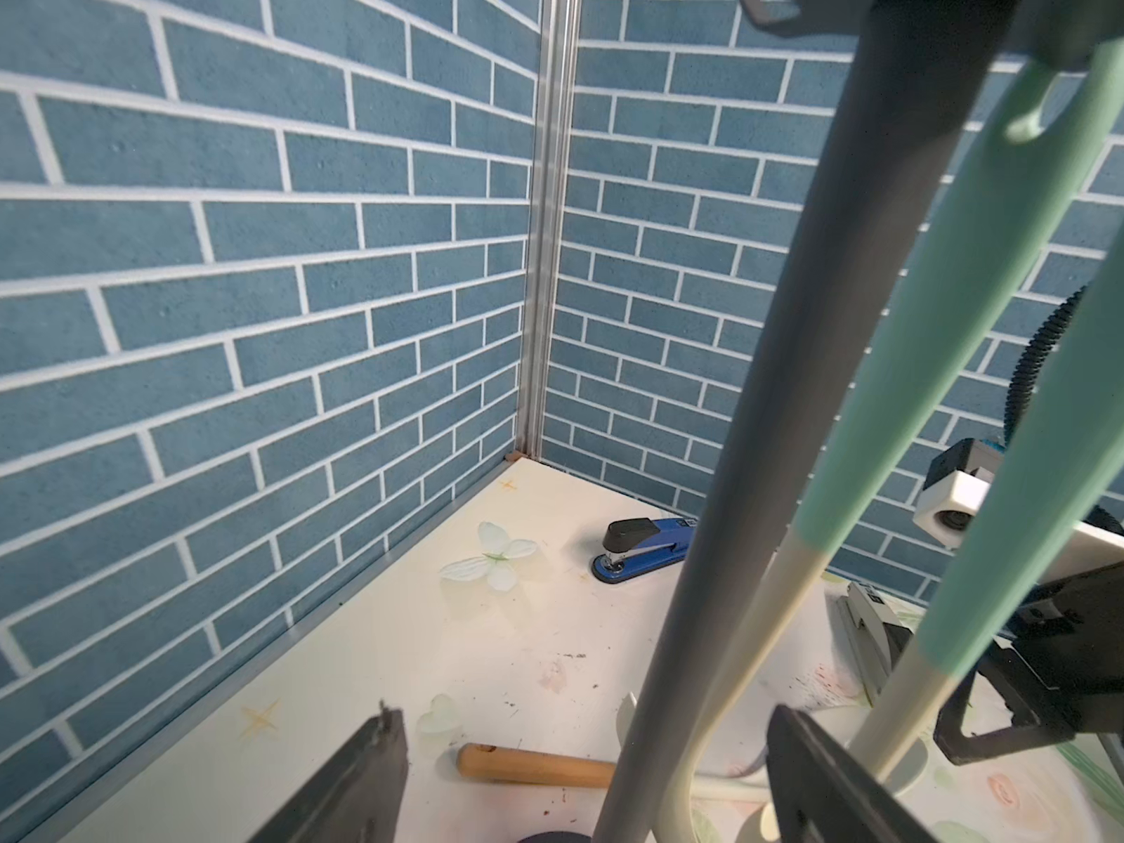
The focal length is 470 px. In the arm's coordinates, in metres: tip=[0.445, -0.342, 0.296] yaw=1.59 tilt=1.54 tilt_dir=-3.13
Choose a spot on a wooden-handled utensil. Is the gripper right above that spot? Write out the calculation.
Wooden-handled utensil: pixel (531, 765)
Where the gripper would land: below the picture
Gap right in the picture: about -0.008 m
Gap up in the picture: about 0.144 m
Picture right, in the arm's axes = (cos(yaw), sin(yaw)) = (cos(1.59), sin(1.59)) = (-0.019, 1.000)
Picture up, in the arm's axes = (-sin(yaw), cos(yaw)) = (-1.000, -0.019)
Move = gap right * picture right + gap up * picture up = -0.008 * (-0.019, 1.000) + 0.144 * (-1.000, -0.019) = (-0.144, -0.011) m
Goal = tip + move = (0.445, -0.342) + (-0.144, -0.011) = (0.301, -0.353) m
Length of the move = sqrt((-0.144)^2 + (-0.011)^2) = 0.144 m
Lined up (within 0.02 m)? 0.144 >= 0.02, so no
